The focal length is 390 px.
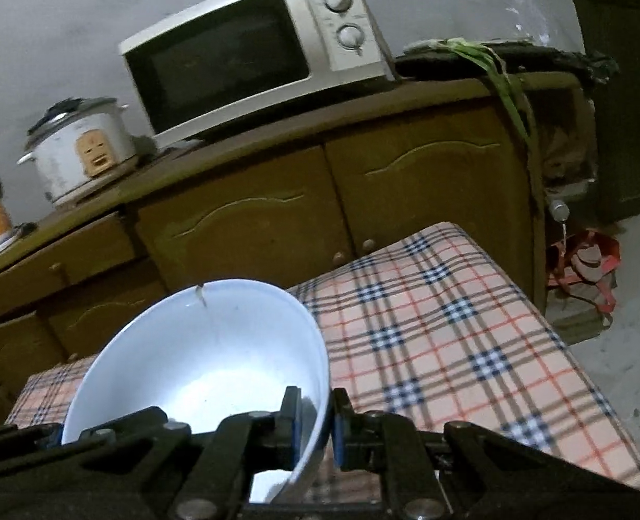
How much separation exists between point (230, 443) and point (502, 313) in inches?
17.16

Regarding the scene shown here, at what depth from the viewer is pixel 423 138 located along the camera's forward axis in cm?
64.1

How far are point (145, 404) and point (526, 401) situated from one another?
331 mm

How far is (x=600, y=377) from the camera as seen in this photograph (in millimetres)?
749

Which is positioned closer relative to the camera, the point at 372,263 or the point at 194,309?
the point at 194,309

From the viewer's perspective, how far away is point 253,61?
644 mm

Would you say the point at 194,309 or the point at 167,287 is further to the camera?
the point at 167,287

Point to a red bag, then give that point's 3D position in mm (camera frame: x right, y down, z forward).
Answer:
(590,261), at (749, -18, 889)

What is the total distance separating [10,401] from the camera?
2.974 feet

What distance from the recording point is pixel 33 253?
69.8 centimetres

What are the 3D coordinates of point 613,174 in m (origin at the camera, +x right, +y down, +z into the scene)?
(1.168, -0.378, 1.204)

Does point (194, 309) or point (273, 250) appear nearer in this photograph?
point (194, 309)

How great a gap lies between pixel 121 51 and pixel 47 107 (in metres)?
0.666

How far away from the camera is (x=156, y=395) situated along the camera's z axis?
169 mm

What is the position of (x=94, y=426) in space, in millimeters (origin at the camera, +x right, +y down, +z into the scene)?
(-100, 71, 139)

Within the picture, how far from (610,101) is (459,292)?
125.6 cm

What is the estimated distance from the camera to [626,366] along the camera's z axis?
737mm

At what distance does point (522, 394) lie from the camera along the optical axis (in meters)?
0.329
